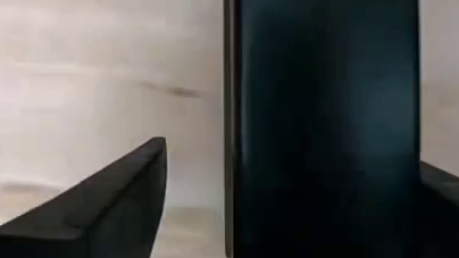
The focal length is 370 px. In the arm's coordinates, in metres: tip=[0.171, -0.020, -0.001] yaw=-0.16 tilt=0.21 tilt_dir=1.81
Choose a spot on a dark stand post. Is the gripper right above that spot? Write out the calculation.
Dark stand post: at (323, 74)
Spot straight below the gripper: (257, 147)
Error right in the picture ~ 0.011 m
Error up in the picture ~ 0.027 m
Picture right, in the arm's axes = (cos(yaw), sin(yaw)) = (cos(-0.16), sin(-0.16)) = (0.987, -0.159)
Picture up, in the arm's axes = (-sin(yaw), cos(yaw)) = (0.159, 0.987)
Move = error right * picture right + error up * picture up = 0.011 * (0.987, -0.159) + 0.027 * (0.159, 0.987) = (0.015, 0.025) m
New position = tip + move = (0.171, -0.020) + (0.015, 0.025) = (0.186, 0.005) m
Length of the move = sqrt(0.015**2 + 0.025**2) = 0.029 m
Lined up (within 0.02 m)? 0.029 >= 0.02, so no
